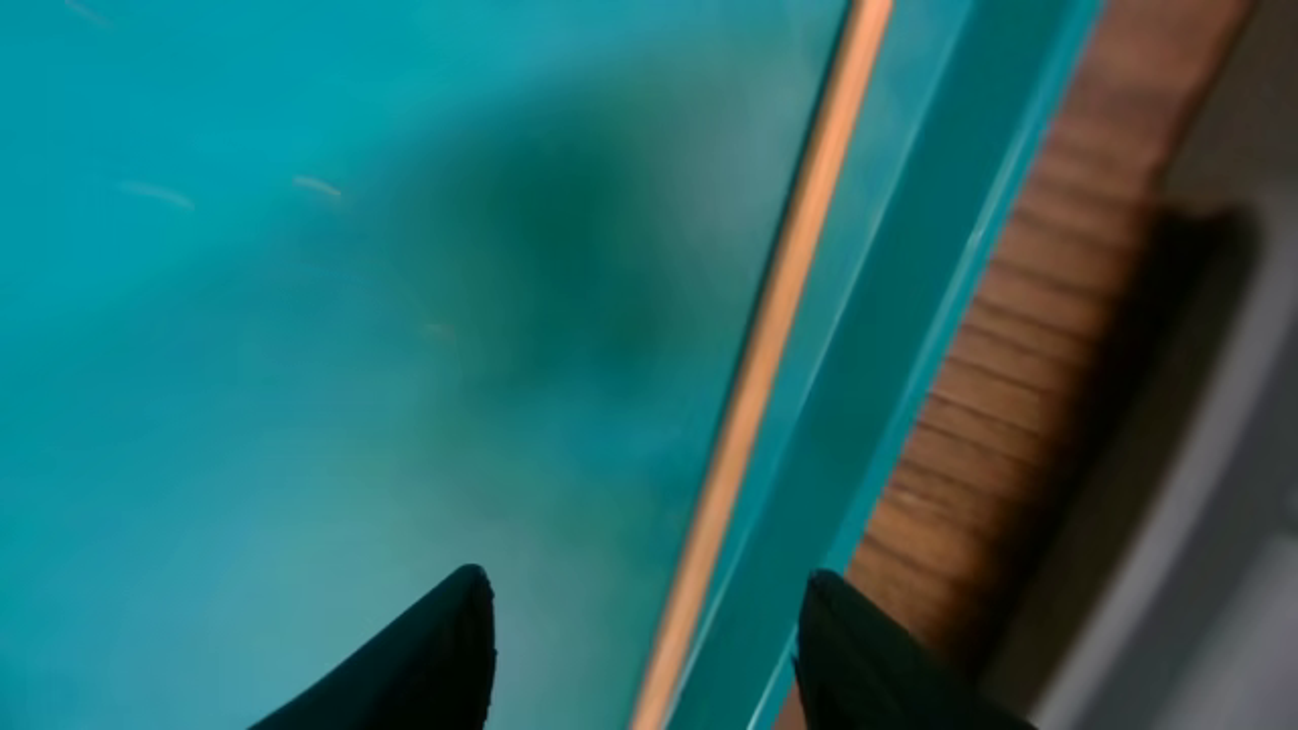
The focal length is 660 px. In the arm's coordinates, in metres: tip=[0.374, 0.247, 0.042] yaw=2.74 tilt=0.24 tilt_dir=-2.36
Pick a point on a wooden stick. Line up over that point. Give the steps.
Wooden stick: pixel (700, 558)
Where the gripper would land: (624, 482)
Offset right in the picture ≈ 0.017 m
Offset up in the picture ≈ -0.018 m
Picture right, in the arm's axes = (cos(yaw), sin(yaw)) = (cos(2.74), sin(2.74)) = (-0.920, 0.391)
Picture up, in the arm's axes = (-sin(yaw), cos(yaw)) = (-0.391, -0.920)
Move = offset right * picture right + offset up * picture up = 0.017 * (-0.920, 0.391) + (-0.018) * (-0.391, -0.920) = (-0.009, 0.023) m
Goal = tip + move = (0.374, 0.247) + (-0.009, 0.023) = (0.365, 0.270) m
Distance to move = sqrt((-0.009)^2 + 0.023^2) = 0.025 m
Lined up before the move (within 0.02 m)? 0.025 >= 0.02, so no
